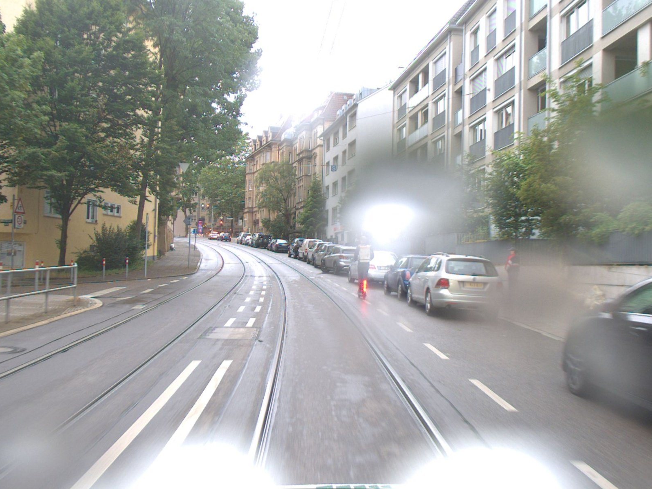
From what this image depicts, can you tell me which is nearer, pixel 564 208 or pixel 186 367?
pixel 186 367

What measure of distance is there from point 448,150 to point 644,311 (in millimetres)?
38832

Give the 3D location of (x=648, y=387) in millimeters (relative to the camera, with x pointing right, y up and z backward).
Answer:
(2922, -1232, -5927)

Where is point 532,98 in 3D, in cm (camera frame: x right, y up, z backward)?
(1024, 689, -3245)

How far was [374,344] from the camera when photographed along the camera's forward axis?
1047 cm

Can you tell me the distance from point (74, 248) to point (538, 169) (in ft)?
88.1

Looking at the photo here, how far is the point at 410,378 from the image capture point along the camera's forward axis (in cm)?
776

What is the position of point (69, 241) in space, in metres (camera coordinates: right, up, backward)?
(-14.23, 0.15, -36.75)

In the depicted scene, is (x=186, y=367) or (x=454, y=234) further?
(x=454, y=234)

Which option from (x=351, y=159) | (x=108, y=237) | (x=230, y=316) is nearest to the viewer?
(x=230, y=316)

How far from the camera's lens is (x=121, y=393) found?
679 centimetres

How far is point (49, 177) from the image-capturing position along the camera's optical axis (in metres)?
28.2

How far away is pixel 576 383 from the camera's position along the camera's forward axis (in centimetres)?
754

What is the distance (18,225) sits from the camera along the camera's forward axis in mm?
29481

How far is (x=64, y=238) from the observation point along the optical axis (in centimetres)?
3339

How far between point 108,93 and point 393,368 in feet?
94.5

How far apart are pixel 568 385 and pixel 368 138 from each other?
2350 inches

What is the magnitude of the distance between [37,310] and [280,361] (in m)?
8.09

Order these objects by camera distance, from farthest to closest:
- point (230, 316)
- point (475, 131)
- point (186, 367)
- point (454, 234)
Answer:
point (475, 131)
point (454, 234)
point (230, 316)
point (186, 367)

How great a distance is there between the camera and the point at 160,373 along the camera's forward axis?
7912mm

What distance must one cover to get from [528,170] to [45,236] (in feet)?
82.4

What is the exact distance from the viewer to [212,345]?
399 inches

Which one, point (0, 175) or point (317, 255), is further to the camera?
point (317, 255)
